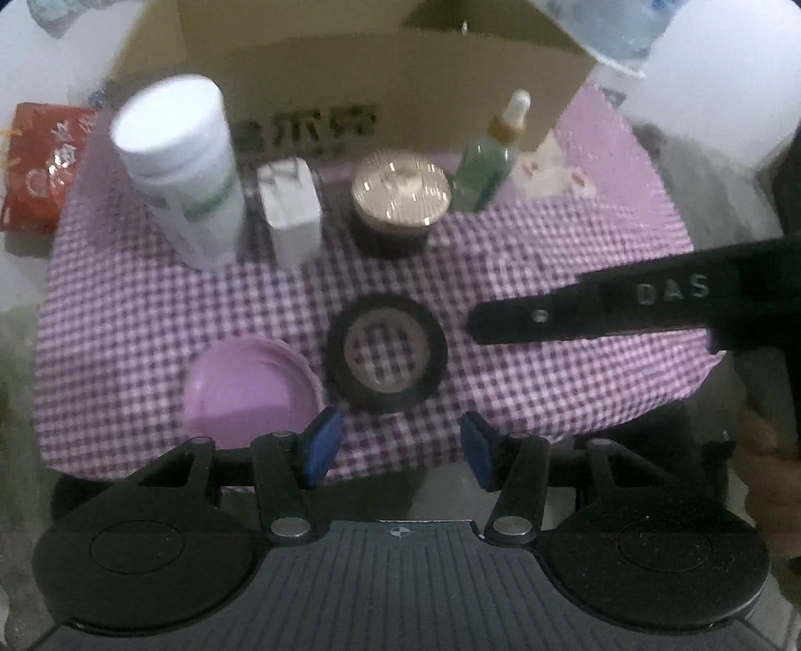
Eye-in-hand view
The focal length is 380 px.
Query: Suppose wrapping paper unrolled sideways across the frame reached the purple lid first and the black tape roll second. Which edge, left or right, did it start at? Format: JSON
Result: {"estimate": "left"}
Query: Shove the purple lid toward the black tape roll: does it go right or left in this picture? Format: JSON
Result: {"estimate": "right"}
